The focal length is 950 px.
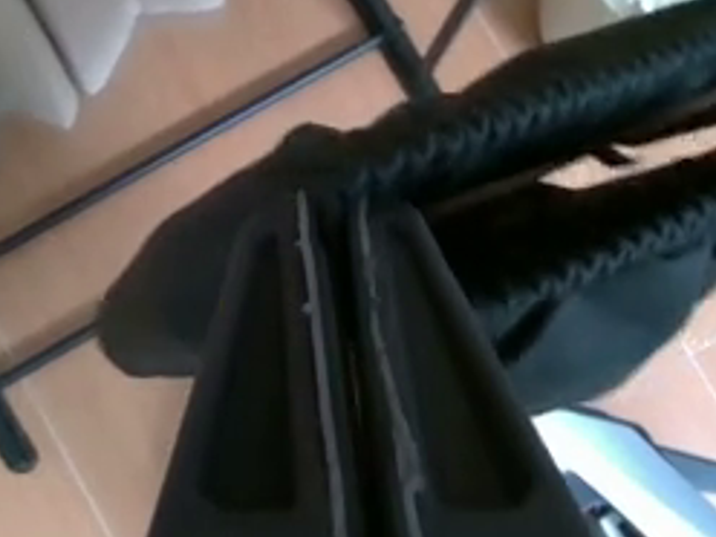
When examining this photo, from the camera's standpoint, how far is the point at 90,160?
4.349ft

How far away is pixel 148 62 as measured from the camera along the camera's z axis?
1.359 metres

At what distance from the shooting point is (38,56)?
114.6 cm

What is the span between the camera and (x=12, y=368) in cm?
125.0

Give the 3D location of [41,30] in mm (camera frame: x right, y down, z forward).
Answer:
(-390, -293, 1120)

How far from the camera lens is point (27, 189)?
130.9 cm

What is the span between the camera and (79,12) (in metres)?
1.146

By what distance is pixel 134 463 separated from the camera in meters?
1.254

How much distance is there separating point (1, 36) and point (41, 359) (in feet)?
1.440

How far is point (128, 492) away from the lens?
1245 millimetres

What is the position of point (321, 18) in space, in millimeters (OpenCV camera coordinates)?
(-57, -370, 1395)

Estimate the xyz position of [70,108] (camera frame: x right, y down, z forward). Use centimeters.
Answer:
(-41.2, -22.9, 130.7)

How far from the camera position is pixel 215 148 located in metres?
1.341
